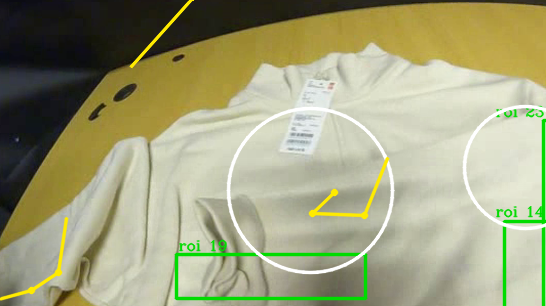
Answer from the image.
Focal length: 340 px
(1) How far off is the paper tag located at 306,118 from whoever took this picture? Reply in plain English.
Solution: The depth of the paper tag located at 306,118 is 355 mm.
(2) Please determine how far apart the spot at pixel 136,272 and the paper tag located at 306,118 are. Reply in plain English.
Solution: The actual distance between the spot at pixel 136,272 and the paper tag located at 306,118 is close to 251 mm.
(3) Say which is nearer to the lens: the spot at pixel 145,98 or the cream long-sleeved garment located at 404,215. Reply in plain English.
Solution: Weighing the spot at pixel 145,98 against the cream long-sleeved garment located at 404,215 for camera distance, the nearer is the cream long-sleeved garment located at 404,215.
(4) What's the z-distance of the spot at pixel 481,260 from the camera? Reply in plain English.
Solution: Looking through the camera, the spot at pixel 481,260 is about 177 mm away.
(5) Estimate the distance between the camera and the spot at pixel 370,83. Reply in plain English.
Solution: Along the camera's viewing axis, the spot at pixel 370,83 is 363 mm out.
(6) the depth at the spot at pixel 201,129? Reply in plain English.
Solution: Relative to the camera, the spot at pixel 201,129 sits at a depth of 393 mm.
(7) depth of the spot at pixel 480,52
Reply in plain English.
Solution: The spot at pixel 480,52 is at a depth of 363 mm.
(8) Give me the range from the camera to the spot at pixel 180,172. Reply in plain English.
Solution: The distance between the lens and the spot at pixel 180,172 is 353 mm.
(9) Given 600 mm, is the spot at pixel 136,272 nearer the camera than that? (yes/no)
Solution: yes
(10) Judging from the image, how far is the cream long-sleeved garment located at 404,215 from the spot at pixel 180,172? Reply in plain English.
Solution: A string stretched from the cream long-sleeved garment located at 404,215 to the spot at pixel 180,172 would measure 237 mm.
